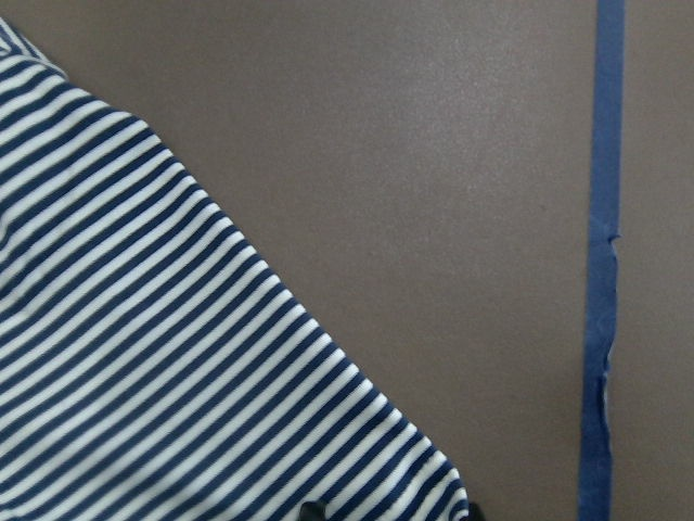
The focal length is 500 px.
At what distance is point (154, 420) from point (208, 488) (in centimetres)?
2.6

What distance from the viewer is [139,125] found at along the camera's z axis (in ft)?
0.554

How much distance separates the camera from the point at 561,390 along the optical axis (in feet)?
0.520

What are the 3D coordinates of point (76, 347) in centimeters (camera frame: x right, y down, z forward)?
(-8.4, 2.7, 15.4)

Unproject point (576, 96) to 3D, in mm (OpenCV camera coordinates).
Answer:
(80, -57, 176)

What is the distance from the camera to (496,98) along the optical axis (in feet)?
0.577

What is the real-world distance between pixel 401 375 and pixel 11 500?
12.0cm

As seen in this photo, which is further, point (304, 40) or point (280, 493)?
point (304, 40)

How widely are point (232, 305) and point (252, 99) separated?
0.238 ft

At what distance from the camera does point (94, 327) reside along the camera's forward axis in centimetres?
15.6

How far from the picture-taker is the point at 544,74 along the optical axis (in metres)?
0.178

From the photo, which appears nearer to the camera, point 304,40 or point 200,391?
point 200,391

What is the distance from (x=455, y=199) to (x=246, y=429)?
99 millimetres

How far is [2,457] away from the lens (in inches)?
5.71

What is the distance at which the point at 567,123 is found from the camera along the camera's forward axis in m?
0.175

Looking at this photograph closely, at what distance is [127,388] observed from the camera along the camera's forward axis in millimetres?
152

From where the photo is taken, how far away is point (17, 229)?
0.157 metres

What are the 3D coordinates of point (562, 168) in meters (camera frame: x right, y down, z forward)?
(0.073, -0.031, 0.172)

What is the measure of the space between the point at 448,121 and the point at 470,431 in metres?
0.103

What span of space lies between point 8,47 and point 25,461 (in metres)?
0.134

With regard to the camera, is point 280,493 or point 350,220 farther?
point 350,220
